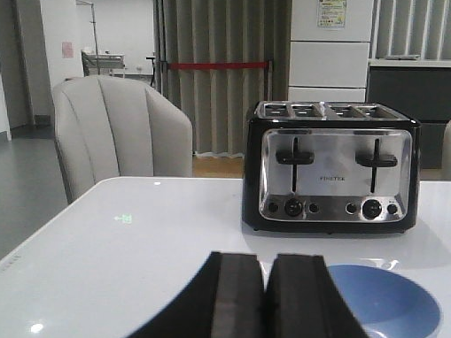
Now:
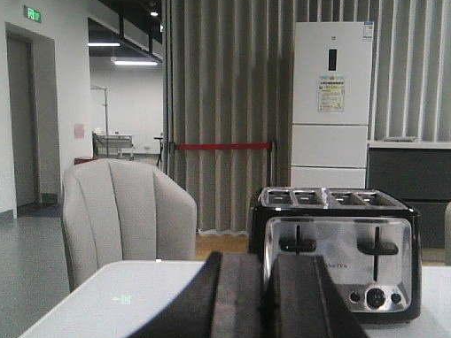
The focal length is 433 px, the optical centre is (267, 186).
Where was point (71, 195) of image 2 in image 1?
[62, 113]
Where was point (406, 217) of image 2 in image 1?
[407, 128]
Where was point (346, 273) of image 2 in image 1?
[343, 186]
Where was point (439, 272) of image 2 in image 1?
[435, 187]
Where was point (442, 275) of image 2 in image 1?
[439, 189]
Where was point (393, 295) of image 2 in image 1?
[390, 206]
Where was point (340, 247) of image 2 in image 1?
[338, 159]
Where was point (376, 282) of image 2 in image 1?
[373, 194]
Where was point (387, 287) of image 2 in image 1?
[384, 198]
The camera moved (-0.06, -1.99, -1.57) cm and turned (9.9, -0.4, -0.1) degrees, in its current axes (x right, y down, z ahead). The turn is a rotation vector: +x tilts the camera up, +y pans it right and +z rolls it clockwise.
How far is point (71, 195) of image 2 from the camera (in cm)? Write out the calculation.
In image 1: (62, 113)
Lens distortion: small
With the camera's turn undone = (62, 113) rotated by (-9.9, 0.4, 0.1) degrees = (69, 188)
Shift in y = 188 - 195 = -7 px, too small to triangulate
Depth ~ 144.5 cm
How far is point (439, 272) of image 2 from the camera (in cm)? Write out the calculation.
In image 1: (435, 187)
Lens distortion: small
With the camera's turn undone = (435, 187) rotated by (-9.9, 0.4, 0.1) degrees = (441, 263)
Shift in y = 263 - 272 = -9 px, too small to triangulate
Depth ~ 89.1 cm
